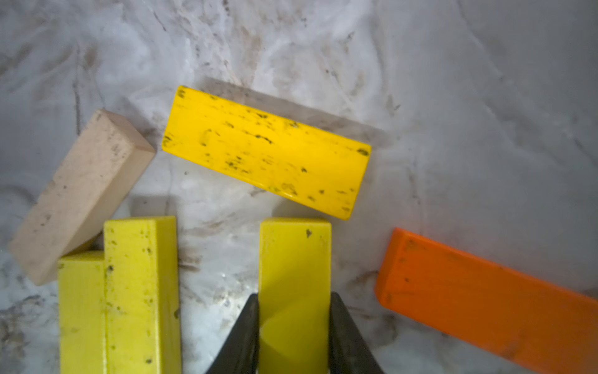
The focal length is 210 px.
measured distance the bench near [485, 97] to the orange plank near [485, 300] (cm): 7.6
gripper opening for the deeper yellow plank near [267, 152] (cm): 2.9
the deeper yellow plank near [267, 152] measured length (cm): 8.9
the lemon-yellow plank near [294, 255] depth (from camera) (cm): 8.2
